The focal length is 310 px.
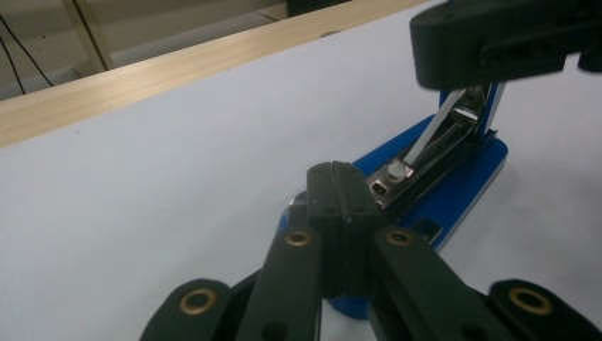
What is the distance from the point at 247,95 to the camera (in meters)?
0.215

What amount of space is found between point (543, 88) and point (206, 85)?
0.831ft

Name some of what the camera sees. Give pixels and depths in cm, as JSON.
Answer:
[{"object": "bare metal magazine", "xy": [428, 151], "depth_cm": 13.4}]

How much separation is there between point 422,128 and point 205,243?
0.434 ft

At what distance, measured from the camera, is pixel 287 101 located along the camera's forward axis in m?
0.212

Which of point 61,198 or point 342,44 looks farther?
point 342,44

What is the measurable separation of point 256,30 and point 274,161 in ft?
0.769

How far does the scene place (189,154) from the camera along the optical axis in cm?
17.4

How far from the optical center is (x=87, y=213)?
14.4 cm

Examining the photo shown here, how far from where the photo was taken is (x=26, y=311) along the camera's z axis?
0.113 metres

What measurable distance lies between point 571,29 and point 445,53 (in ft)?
0.094

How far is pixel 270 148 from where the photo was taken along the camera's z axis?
0.586 feet

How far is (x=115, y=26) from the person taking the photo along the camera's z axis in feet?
3.641

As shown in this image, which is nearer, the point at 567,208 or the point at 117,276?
the point at 117,276

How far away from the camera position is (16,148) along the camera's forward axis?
0.172 m

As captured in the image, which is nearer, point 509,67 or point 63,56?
point 509,67

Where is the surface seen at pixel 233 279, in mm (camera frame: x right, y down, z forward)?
(-27, 44, 124)

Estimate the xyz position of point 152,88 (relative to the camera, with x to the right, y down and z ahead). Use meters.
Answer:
(-0.126, -0.069, 0.259)
